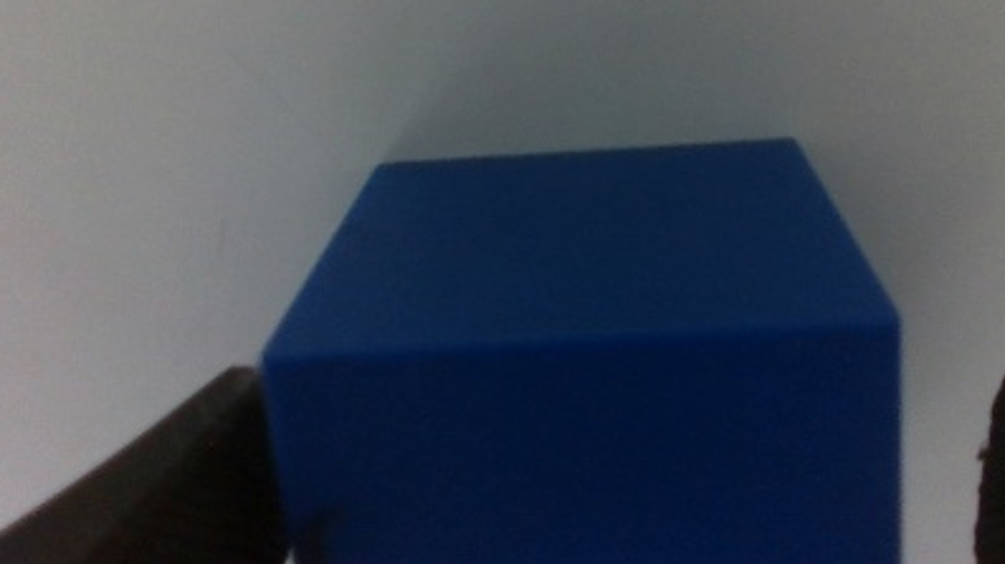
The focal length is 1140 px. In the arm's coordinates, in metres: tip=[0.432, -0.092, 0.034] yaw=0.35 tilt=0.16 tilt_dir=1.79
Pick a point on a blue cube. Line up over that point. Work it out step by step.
Blue cube: at (578, 362)
Spot straight below the gripper: (631, 461)
Error right in the image ≈ -0.006 m
Error up in the image ≈ 0.020 m
Image right, in the arm's axes = (cos(yaw), sin(yaw)) = (cos(0.35), sin(0.35)) = (0.939, 0.343)
Image up, in the arm's axes = (-sin(yaw), cos(yaw)) = (-0.343, 0.939)
Move = error right · image right + error up · image up = -0.006 · (0.939, 0.343) + 0.020 · (-0.343, 0.939) = (-0.012, 0.017) m
New position = tip + move = (0.432, -0.092) + (-0.012, 0.017) = (0.420, -0.075) m
Distance to move = √((-0.012)² + 0.017²) = 0.021 m
Lined up to begin with (within 0.02 m)? 0.021 ≥ 0.02, so no
